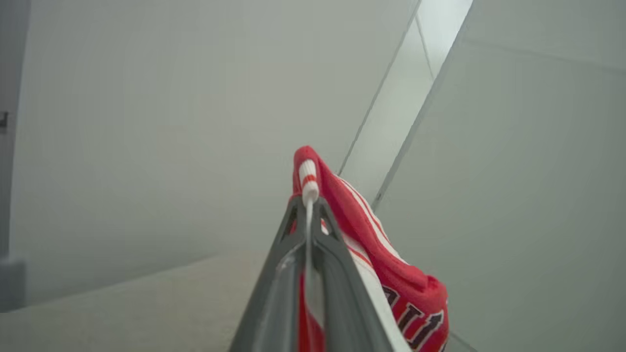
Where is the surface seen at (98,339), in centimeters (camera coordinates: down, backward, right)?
(15.8, -23.0, -22.3)

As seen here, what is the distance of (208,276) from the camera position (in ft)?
1.279

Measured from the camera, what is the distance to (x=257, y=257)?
1.663 ft

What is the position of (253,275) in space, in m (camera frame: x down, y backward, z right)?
(0.167, -0.446, -0.114)

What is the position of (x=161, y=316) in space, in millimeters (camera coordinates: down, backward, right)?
(162, -289, -190)

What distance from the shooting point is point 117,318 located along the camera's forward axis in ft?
0.855

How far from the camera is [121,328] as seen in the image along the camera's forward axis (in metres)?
0.252

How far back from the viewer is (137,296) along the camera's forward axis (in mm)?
300

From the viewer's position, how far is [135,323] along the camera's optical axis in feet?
0.866

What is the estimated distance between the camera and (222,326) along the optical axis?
312 millimetres

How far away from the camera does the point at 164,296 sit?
1.046 feet

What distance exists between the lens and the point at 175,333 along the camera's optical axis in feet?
0.904
